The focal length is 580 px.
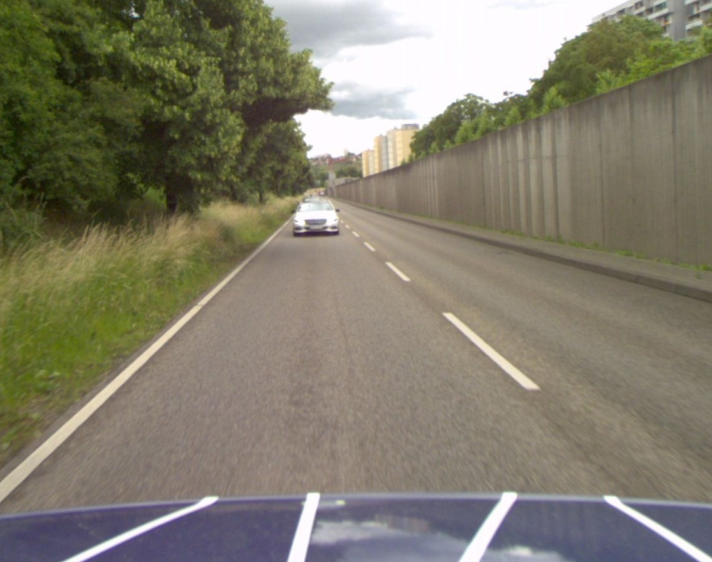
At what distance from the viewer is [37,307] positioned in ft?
19.8

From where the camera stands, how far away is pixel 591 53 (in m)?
72.2

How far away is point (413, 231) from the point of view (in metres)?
24.4

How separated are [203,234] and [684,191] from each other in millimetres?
9470

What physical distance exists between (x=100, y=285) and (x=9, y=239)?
181 centimetres

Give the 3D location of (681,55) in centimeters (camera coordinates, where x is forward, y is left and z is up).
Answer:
(4287, -2382, 1675)

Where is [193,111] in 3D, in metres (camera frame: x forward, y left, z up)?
(13.01, 3.86, 3.99)

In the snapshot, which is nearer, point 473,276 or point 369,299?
point 369,299

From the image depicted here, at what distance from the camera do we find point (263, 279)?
12.0 metres

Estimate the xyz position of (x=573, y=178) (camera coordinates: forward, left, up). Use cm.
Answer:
(1380, -502, 246)

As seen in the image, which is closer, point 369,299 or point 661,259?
point 369,299

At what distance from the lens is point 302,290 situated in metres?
10.6

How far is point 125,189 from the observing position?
45.8 feet

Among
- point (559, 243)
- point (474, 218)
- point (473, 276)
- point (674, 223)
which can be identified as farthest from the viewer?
point (474, 218)

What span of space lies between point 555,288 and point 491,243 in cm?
715

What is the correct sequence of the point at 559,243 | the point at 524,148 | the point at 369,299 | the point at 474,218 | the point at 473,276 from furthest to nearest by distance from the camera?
the point at 474,218 > the point at 524,148 > the point at 559,243 > the point at 473,276 > the point at 369,299

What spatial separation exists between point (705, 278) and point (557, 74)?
6324 cm

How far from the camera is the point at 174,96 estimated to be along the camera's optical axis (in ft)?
43.3

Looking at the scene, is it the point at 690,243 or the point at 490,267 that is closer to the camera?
the point at 690,243

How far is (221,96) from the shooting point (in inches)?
541

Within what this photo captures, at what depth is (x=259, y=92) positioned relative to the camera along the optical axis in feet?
46.5

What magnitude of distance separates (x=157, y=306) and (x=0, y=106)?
3797mm

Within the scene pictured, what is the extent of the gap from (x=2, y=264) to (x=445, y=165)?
21.5 m
